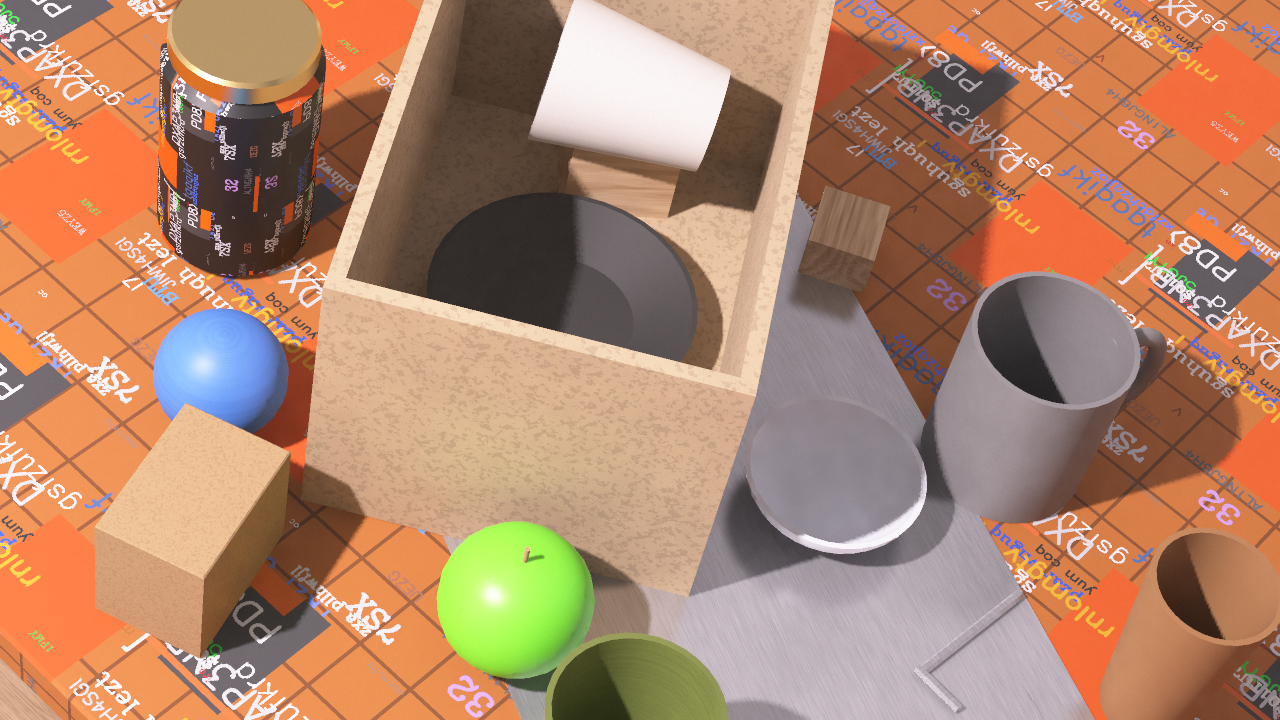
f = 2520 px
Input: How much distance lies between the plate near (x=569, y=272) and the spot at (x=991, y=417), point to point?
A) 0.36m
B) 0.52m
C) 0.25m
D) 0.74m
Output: C)
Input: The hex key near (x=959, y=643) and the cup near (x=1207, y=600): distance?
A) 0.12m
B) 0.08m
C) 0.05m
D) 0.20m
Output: A)
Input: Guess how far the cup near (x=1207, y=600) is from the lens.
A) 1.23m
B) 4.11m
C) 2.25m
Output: A)
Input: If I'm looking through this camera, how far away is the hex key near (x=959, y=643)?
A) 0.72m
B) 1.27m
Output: B)
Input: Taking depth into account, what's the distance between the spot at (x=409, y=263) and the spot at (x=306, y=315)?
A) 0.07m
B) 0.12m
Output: A)
